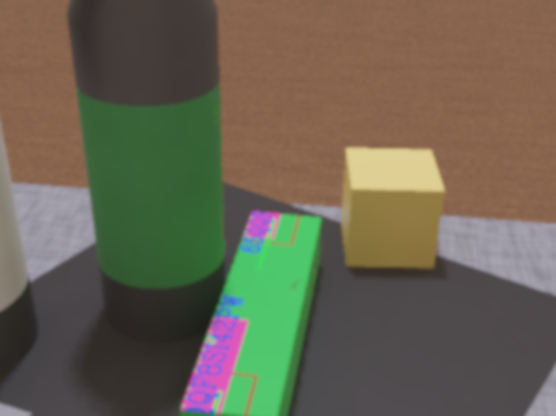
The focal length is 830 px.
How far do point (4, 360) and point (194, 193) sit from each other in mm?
144

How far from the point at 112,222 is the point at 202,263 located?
0.056 metres

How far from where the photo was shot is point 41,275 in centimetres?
55.3

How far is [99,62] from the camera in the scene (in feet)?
1.351

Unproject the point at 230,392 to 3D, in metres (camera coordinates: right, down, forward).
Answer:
(-0.024, 0.091, 0.402)

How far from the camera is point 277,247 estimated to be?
520 mm

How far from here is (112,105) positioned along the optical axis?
0.420 meters

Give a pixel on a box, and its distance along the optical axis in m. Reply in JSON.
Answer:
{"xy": [252, 346], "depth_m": 0.434}

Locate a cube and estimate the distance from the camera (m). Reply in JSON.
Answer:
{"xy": [390, 208], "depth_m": 0.544}

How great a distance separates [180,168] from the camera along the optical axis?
1.443 ft

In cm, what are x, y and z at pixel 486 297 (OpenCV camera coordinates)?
(13.7, 5.9, 53.8)

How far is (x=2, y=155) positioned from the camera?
43.7 cm

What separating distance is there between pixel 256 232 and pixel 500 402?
18.6 cm

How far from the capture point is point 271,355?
42.8cm

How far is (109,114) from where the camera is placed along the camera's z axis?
0.424 meters
